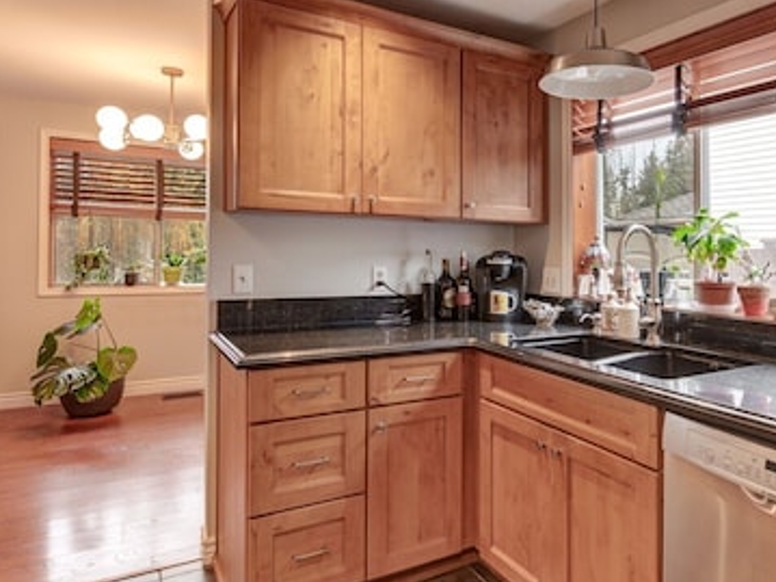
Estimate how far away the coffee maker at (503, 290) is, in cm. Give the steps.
Edge pixels: (500, 250), (500, 321)
Real size ≈ 34.7 cm
Size in pixels = 321 - 250 = 71 px
Focal length ≈ 580 px
Depth = focal length * real size / size in pixels = 580 * 34.7 / 71 = 283.5 cm
